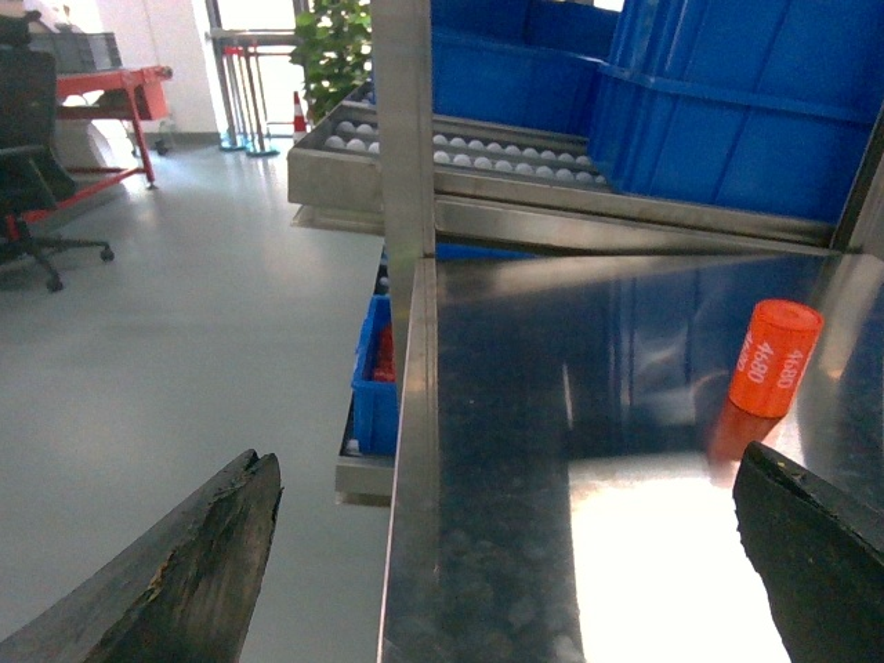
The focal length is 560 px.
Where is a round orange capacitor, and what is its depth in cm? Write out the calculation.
Location: (783, 328)
Endpoints: (756, 415), (793, 302)
Apparent size = sqrt((793 - 756)^2 + (415 - 302)^2) = 119 px
Real size: about 9.3 cm
Distance from the camera = focal length * real size / apparent size = 560 * 9.3 / 119 = 43.8 cm
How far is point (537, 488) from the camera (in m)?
0.37
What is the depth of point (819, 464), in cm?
39.4
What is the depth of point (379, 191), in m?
0.73
